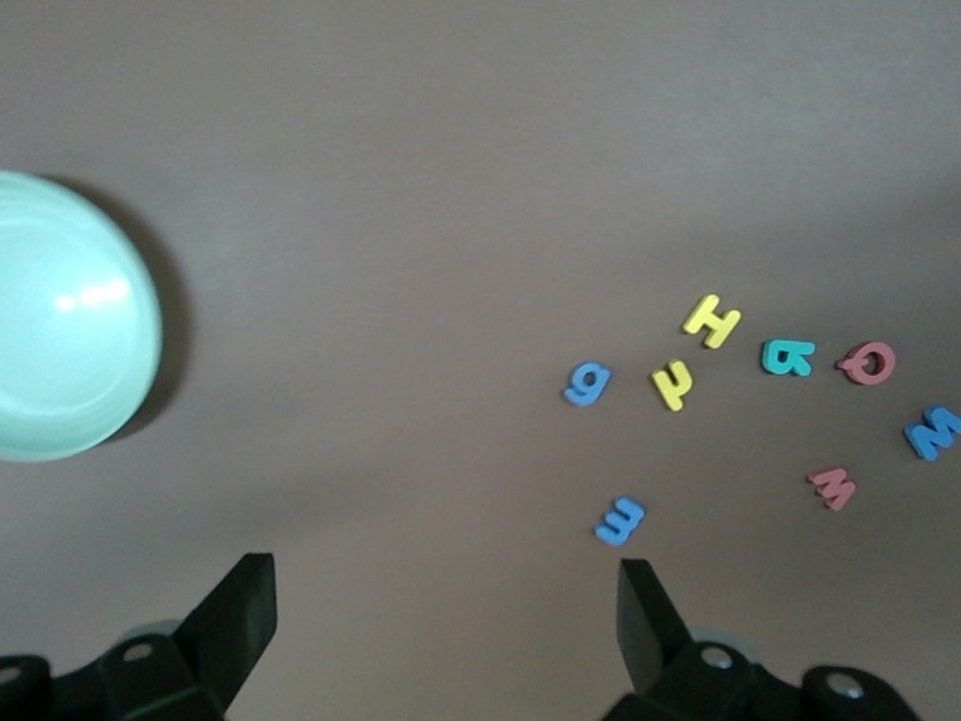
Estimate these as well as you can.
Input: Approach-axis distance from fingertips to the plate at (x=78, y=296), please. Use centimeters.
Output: 25.5 centimeters.
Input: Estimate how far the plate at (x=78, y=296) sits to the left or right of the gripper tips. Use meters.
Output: Left: 0.279 meters.
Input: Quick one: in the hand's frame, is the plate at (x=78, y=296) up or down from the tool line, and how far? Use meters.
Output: Up: 0.090 meters.
